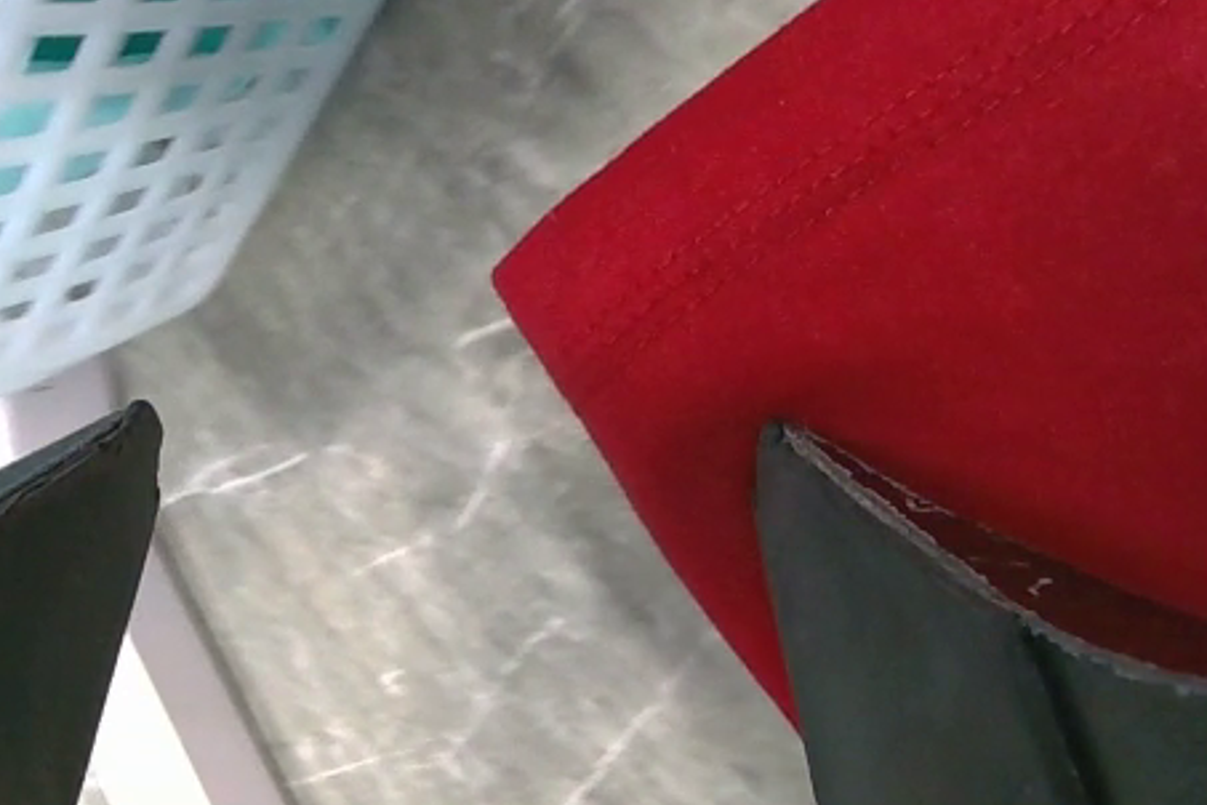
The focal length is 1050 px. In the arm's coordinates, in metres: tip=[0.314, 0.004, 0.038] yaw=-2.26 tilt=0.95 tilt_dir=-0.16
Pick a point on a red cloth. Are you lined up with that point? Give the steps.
Red cloth: pixel (1008, 230)
Spot straight below the gripper: (573, 409)
Gap right in the image ~ 0.065 m
Gap up in the image ~ 0.031 m
Image right, in the arm's axes = (cos(yaw), sin(yaw)) = (cos(-2.26), sin(-2.26)) = (-0.636, -0.772)
Image up, in the arm's axes = (-sin(yaw), cos(yaw)) = (0.772, -0.636)
Move = gap right * image right + gap up * image up = 0.065 * (-0.636, -0.772) + 0.031 * (0.772, -0.636) = (-0.017, -0.070) m
Target = tip + move = (0.314, 0.004) + (-0.017, -0.070) = (0.297, -0.066) m
Length of the move = sqrt((-0.017)**2 + (-0.070)**2) = 0.072 m
Lined up (within 0.02 m)? 0.072 >= 0.02, so no
